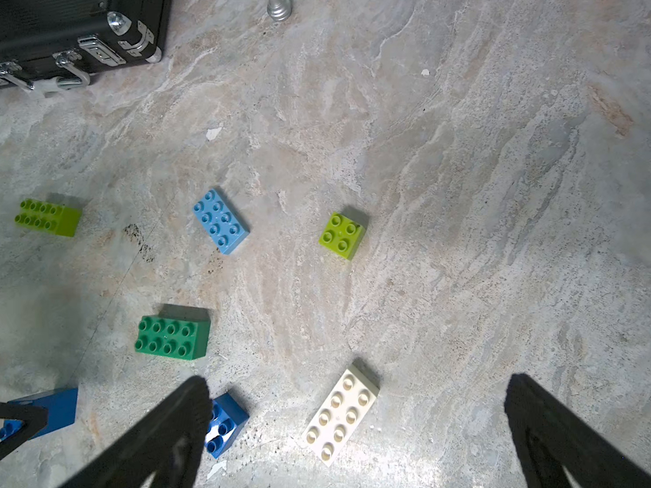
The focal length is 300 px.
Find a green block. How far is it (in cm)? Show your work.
Position in the image: (41, 215)
Endpoints: (20, 211), (78, 224)
Apparent size = √((78 - 20)² + (224 - 211)²) = 59 px
Actual size ≈ 6.9 cm
Depth = focal length × actual size / apparent size = 300 × 6.9 / 59 = 35.1 cm
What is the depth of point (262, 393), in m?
0.276
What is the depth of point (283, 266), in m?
0.298
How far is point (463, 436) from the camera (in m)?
0.239
